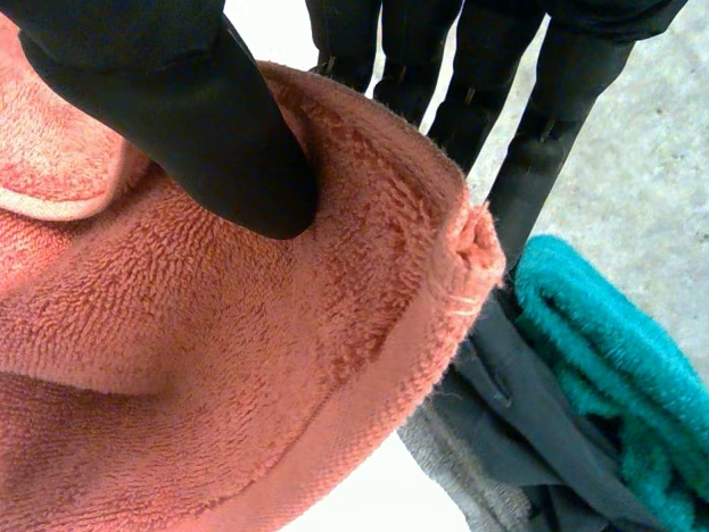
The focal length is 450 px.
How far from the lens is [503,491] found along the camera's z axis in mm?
276

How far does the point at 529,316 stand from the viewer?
0.243 meters

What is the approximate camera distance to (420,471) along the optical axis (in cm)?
28.7

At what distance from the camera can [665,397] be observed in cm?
22.0

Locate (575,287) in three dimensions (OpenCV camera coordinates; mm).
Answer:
(116, 11, 234)

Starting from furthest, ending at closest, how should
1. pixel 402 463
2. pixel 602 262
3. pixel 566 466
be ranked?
pixel 602 262, pixel 402 463, pixel 566 466

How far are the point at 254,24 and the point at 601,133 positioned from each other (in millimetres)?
435

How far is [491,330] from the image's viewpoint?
234 mm

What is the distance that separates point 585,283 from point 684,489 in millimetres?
121

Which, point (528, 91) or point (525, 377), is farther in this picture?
point (528, 91)

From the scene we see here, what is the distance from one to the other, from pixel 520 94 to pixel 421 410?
46.8 cm

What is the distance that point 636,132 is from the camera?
0.544 m

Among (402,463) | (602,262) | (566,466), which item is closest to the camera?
(566,466)

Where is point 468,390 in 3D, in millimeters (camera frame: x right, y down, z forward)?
(66, 72, 261)

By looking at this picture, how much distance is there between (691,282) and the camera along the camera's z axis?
1.891 ft

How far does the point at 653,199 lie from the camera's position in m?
0.562

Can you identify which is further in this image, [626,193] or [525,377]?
[626,193]

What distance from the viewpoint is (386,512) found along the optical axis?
0.253 metres

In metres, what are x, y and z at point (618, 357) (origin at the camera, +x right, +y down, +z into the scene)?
(0.133, 0.046, 0.225)

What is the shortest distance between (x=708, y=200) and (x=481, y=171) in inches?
10.73

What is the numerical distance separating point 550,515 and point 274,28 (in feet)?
1.632

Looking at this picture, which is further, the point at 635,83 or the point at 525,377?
the point at 635,83
